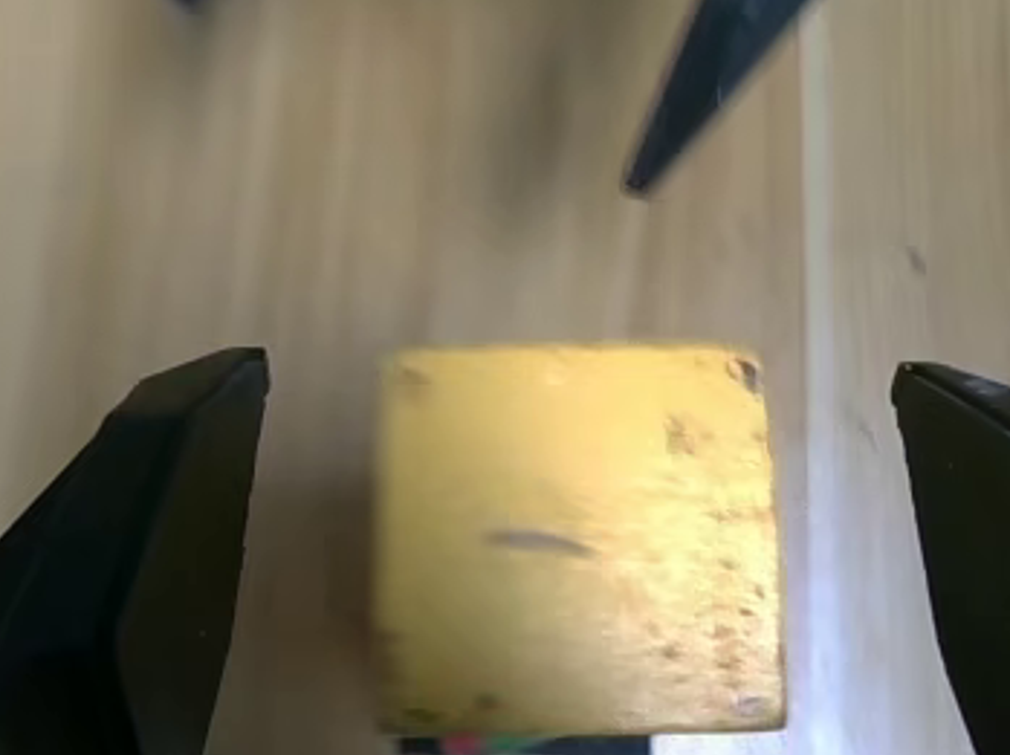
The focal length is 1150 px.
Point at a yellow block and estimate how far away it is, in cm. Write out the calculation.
Pixel: (577, 542)
Edge pixels: (377, 540), (777, 540)
Apparent size = 777 - 377 = 400 px
Actual size ≈ 3.8 cm
Depth = focal length · actual size / apparent size = 1150 · 3.8 / 400 = 10.9 cm
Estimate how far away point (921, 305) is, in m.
0.24
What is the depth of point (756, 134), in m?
0.25
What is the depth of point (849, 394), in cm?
23.8
